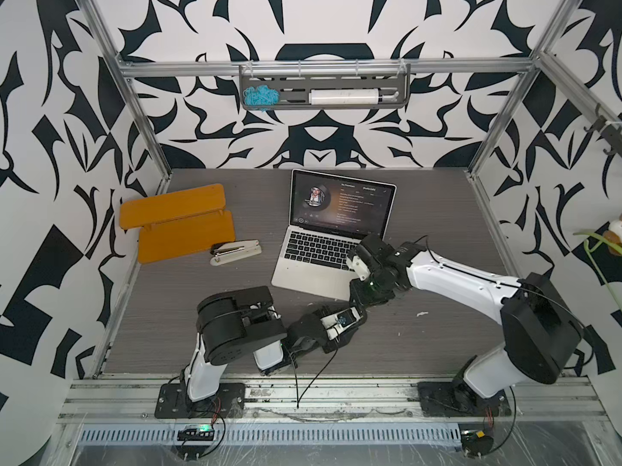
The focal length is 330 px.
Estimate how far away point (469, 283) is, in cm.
51.8
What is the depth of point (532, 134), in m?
0.960
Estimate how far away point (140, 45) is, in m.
0.904
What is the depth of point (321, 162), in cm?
124.0
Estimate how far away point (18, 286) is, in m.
0.631
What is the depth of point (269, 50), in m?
0.921
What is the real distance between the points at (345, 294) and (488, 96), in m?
0.766
